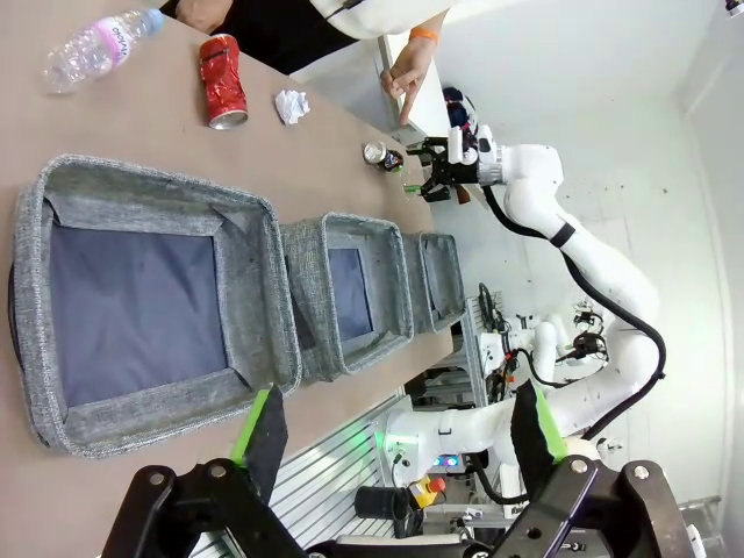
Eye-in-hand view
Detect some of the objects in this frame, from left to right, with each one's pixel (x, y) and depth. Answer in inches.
- clear plastic bottle: [95, 50], 11.8 in
- crushed red can: [227, 102], 18.6 in
- gray fabric basket: [254, 313], 19.0 in
- crumpled white paper: [292, 105], 24.7 in
- gray fabric basket: [308, 244], 21.0 in
- black cylindrical cup: [371, 502], 35.0 in
- dark metal can: [377, 154], 35.8 in
- gray fabric basket: [436, 286], 44.0 in

